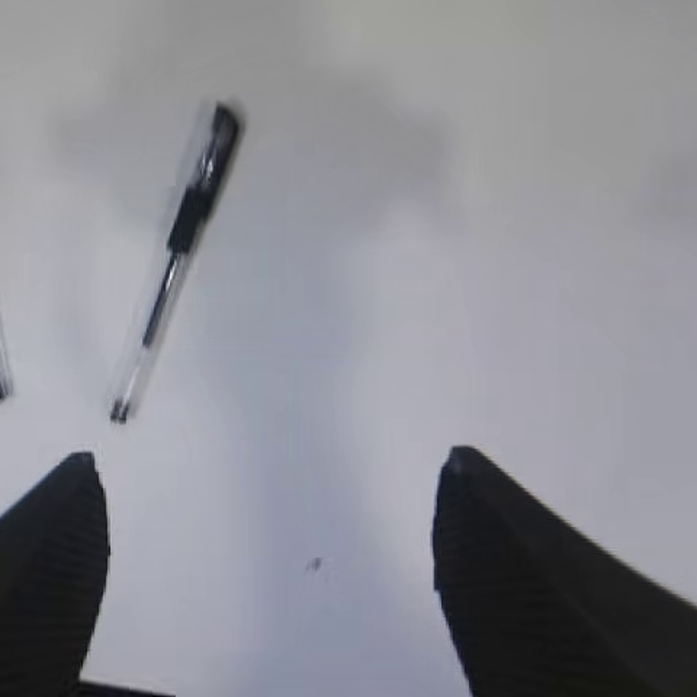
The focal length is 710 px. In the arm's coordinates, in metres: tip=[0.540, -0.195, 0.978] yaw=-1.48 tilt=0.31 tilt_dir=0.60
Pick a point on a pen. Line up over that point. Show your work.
Pen: at (199, 199)
Going straight down, the gripper lands at: (324, 313)
Error right in the image ≈ -0.053 m
Error up in the image ≈ 0.048 m
Image right, in the arm's axes = (cos(yaw), sin(yaw)) = (cos(-1.48), sin(-1.48)) = (0.091, -0.996)
Image up, in the arm's axes = (-sin(yaw), cos(yaw)) = (0.996, 0.091)
Move = error right · image right + error up · image up = -0.053 · (0.091, -0.996) + 0.048 · (0.996, 0.091) = (0.043, 0.057) m
Target = tip + move = (0.540, -0.195) + (0.043, 0.057) = (0.583, -0.138) m
Distance to move = √(0.043² + 0.057²) = 0.071 m
Lined up to begin with (within 0.02 m)? 0.071 ≥ 0.02, so no
